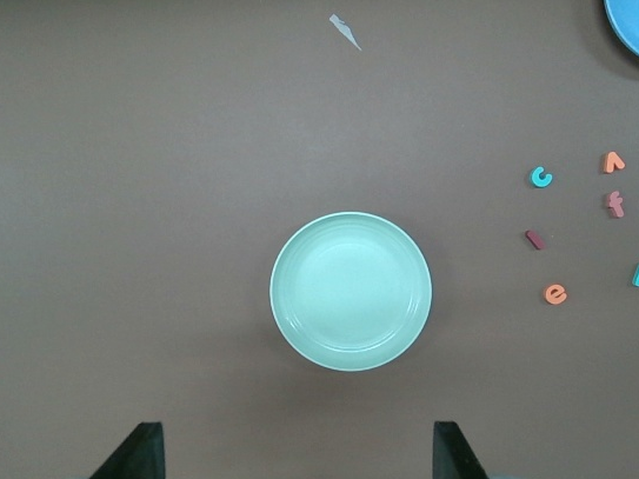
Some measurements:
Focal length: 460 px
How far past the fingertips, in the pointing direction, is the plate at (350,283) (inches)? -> 16.3
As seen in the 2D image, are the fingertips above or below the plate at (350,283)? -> below
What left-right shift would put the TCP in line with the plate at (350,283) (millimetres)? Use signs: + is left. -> -37
